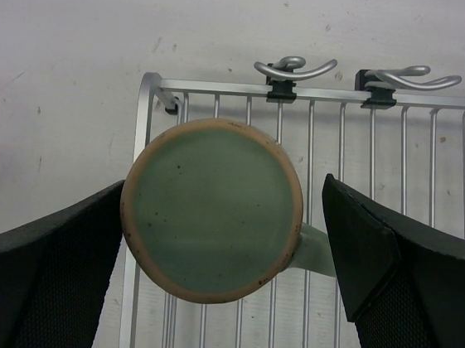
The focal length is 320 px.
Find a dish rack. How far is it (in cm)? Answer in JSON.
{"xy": [422, 152], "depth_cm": 28.7}
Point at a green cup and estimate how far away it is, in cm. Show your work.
Pixel: (211, 199)
Edges: (197, 120), (241, 297)
Size in pixels = √((241 - 197)² + (297 - 120)²) = 182 px
Physical size ≈ 7.1 cm
Depth = focal length × physical size / size in pixels = 320 × 7.1 / 182 = 12.5 cm
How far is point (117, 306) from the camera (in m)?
0.271
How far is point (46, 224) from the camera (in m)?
0.093
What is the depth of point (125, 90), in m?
0.289
